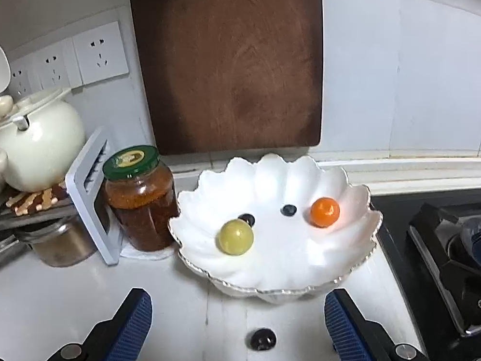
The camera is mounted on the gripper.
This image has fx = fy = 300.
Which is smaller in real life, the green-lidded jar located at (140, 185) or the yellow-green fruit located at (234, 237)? The yellow-green fruit
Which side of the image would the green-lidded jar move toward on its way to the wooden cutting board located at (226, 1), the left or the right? Right
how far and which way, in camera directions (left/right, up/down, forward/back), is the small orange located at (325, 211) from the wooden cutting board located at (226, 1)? Right by 5.6 in, down by 11.0 in, forward by 3.7 in
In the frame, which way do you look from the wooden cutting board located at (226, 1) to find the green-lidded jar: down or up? Down
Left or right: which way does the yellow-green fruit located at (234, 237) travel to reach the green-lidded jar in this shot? Left
